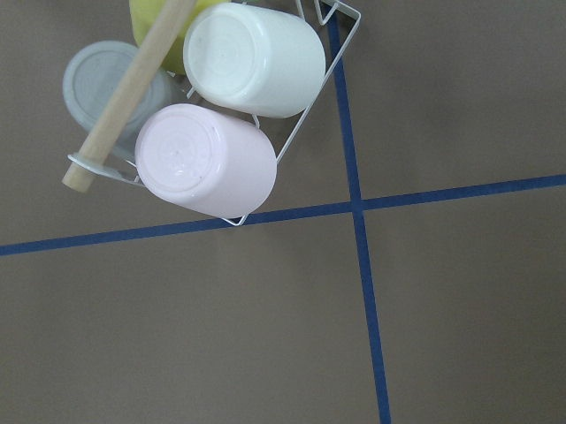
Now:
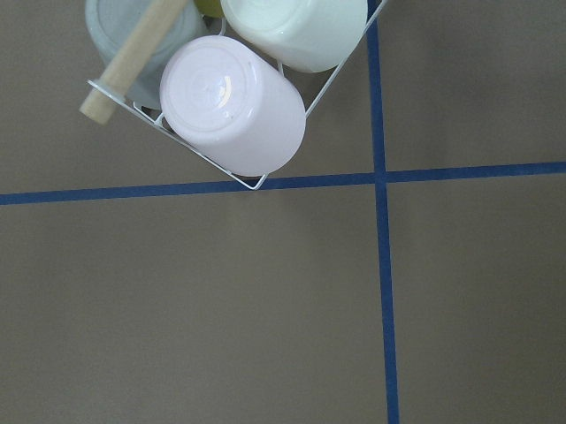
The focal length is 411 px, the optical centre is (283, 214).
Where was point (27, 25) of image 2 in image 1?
[16, 85]
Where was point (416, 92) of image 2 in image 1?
[384, 123]
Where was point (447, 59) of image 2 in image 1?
[411, 90]
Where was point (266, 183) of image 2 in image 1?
[249, 218]
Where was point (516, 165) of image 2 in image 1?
[485, 185]
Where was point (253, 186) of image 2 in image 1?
[237, 223]
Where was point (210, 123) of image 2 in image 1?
[182, 183]
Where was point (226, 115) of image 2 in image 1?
[196, 175]
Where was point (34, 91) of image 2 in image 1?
[27, 146]
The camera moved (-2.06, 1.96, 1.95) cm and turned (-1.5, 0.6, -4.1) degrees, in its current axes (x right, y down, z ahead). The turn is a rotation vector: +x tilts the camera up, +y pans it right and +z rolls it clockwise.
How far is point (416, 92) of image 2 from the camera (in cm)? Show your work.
In image 1: (384, 123)
Lens distortion: small
With the camera's turn undone = (384, 123) rotated by (1.5, -0.6, 4.1) degrees = (387, 119)
Shift in x = 387 − 416 = -29 px
Pixels from centre = 387 − 283 = 104 px
Depth = (focal length × move right − pixels from centre × move ahead) ÷ shift = (411 × (-2.06) − 104 × 1.95) ÷ (-29) = (-846.66 − 202.8) ÷ (-29) = -1049.46 ÷ (-29) = 36.2 cm
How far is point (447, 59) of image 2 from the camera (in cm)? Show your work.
In image 1: (411, 90)
Lens distortion: small
With the camera's turn undone = (411, 90) rotated by (1.5, -0.6, 4.1) degrees = (416, 88)
Shift in x = 416 − 447 = -31 px
Pixels from centre = 416 − 283 = 133 px
Depth = (focal length × move right − pixels from centre × move ahead) ÷ shift = (411 × (-2.06) − 133 × 1.95) ÷ (-31) = (-846.66 − 259.35) ÷ (-31) = -1106.01 ÷ (-31) = 35.7 cm
